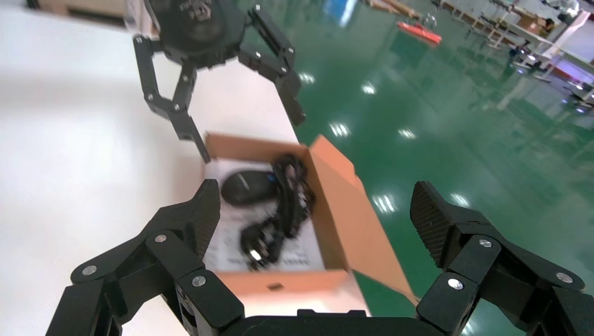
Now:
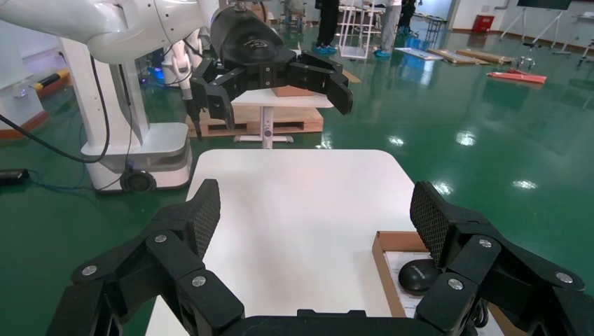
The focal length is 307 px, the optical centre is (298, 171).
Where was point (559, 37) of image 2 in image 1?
[459, 5]
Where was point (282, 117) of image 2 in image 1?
hidden
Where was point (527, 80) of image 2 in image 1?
[427, 37]
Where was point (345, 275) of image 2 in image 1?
[155, 183]
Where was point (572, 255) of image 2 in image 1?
hidden
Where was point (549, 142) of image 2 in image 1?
[429, 96]
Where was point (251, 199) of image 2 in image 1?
[51, 80]
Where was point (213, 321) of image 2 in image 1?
on the gripper
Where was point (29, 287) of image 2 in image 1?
out of view
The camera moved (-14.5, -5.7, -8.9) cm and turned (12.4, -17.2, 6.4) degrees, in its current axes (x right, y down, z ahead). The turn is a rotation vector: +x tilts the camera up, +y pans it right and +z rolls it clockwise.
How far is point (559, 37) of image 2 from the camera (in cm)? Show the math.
Same point in image 1: (459, 5)
Lens distortion: small
Without the rotation = (459, 5) rotated by (-12.4, 17.2, -6.4) degrees = (555, 34)
Disparity in x = 555 − 559 = -4 px, too small to triangulate
Depth ≈ 576.7 cm
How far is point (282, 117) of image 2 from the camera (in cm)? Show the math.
Same point in image 1: hidden, so can't triangulate
Depth ≈ 263.9 cm
